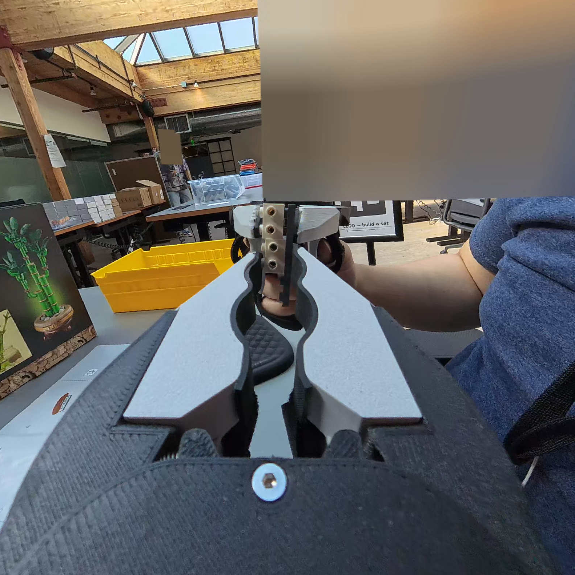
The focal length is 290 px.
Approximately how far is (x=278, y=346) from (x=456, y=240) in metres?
3.205

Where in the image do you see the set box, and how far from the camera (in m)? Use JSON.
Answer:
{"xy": [1, 303], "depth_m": 0.422}

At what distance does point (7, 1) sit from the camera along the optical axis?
325.1cm

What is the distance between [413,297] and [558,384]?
0.610 feet

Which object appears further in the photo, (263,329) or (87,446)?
(263,329)

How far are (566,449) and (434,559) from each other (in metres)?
0.194

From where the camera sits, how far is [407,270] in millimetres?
366

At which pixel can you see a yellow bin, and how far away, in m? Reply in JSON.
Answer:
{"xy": [160, 280], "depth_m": 0.624}

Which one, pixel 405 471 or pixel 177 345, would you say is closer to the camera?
pixel 405 471

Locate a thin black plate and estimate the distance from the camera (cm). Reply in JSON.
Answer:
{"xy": [290, 250], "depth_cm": 13.5}

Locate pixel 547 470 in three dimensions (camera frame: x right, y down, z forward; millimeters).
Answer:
(151, 106, 180)

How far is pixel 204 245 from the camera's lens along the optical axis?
0.795 metres

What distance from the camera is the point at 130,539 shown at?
4.5 centimetres

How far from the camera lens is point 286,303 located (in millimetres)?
149

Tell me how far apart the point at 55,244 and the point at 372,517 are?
62.8cm

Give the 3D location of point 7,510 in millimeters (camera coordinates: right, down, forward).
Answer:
(-261, 207, 271)

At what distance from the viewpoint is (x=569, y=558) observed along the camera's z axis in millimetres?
163

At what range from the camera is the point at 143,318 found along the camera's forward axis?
0.626m

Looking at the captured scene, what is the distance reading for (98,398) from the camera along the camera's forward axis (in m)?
0.068

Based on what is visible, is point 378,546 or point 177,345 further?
point 177,345
